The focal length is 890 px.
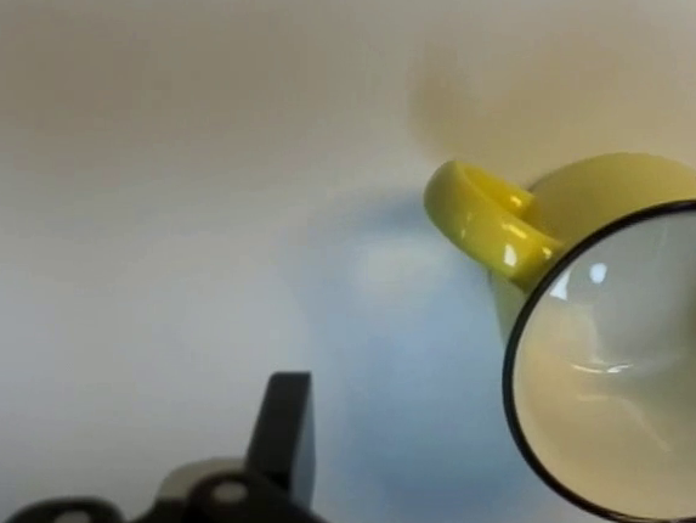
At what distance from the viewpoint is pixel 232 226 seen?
294 millimetres

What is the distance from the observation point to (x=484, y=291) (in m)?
0.297

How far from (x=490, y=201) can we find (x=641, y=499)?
8.9 cm

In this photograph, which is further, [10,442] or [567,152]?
[10,442]

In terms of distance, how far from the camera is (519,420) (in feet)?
0.737

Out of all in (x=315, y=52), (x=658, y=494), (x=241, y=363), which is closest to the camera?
(x=658, y=494)

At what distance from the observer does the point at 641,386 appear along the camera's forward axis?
0.287 meters

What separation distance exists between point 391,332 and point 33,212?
0.407ft

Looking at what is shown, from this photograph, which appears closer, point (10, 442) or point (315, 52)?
point (315, 52)

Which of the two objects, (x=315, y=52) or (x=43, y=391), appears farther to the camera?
(x=43, y=391)

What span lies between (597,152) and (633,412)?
0.083 m

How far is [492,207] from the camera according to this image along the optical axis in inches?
8.53

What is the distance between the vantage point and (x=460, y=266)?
0.967 ft

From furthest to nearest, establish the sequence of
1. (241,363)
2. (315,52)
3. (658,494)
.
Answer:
(241,363) → (315,52) → (658,494)

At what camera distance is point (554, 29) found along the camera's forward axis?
266 millimetres

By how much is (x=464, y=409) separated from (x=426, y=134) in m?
0.100

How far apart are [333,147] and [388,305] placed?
57 mm

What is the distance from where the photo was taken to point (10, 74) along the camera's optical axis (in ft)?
0.918

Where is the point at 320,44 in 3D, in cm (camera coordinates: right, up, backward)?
(-0.8, 6.5, -27.1)

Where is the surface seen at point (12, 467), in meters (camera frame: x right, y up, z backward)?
(-0.123, -0.076, -0.332)

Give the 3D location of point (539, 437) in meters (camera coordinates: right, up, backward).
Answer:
(0.052, -0.047, -0.235)

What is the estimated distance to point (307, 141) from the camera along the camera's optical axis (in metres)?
0.282

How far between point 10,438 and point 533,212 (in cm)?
20.8
